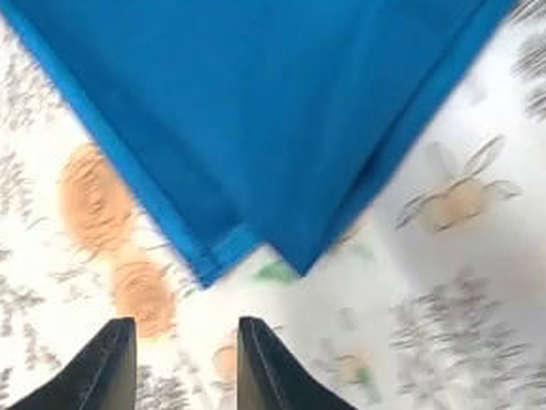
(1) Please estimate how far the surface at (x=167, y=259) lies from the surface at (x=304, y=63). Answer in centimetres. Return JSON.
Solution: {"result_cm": 8.2}
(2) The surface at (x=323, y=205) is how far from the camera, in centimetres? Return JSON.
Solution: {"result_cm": 20.9}
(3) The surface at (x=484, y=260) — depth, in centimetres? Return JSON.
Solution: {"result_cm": 19.2}
